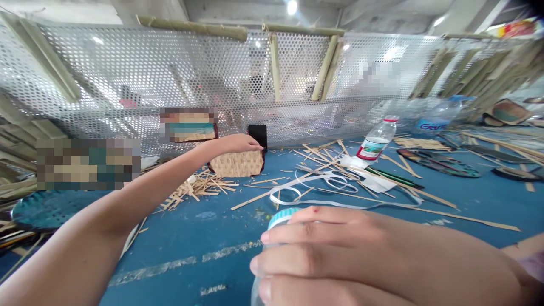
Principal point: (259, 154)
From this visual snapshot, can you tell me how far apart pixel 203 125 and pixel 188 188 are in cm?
28.8

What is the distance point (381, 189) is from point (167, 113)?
0.728 metres

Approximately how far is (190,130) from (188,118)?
54 millimetres

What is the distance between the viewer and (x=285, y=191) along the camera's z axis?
0.394 meters

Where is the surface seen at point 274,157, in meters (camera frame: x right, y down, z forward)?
(0.064, 0.016, 0.573)

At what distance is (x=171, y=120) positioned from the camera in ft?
1.490

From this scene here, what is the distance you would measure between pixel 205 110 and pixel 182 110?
0.252ft

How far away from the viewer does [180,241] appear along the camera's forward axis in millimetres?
275

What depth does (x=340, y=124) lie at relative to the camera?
84.6cm

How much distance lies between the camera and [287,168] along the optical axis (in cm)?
48.9

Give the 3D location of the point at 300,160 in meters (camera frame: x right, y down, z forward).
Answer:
(0.162, 0.031, 0.533)

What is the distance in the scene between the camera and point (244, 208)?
1.120 feet

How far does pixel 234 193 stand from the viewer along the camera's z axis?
39.3cm

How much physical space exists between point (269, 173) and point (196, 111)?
391 millimetres

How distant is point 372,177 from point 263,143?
1.331 feet

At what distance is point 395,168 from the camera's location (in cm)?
47.2

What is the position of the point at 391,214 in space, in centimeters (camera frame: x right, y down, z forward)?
(30.7, 18.5, 31.4)

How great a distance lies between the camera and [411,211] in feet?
1.047
